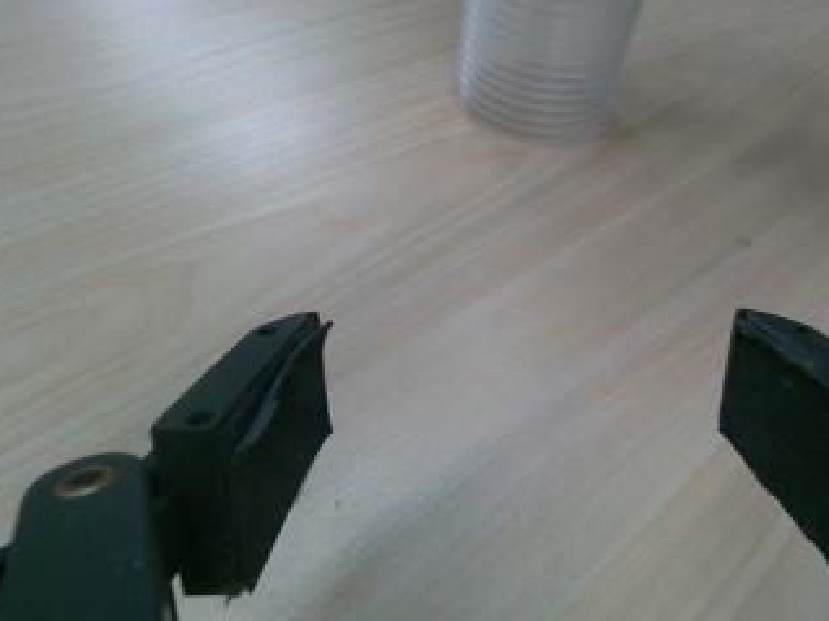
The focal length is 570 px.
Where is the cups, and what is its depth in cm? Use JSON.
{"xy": [549, 63], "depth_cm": 21.8}
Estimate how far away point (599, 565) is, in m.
0.139
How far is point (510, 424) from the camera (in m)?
0.159
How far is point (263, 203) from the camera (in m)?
0.201
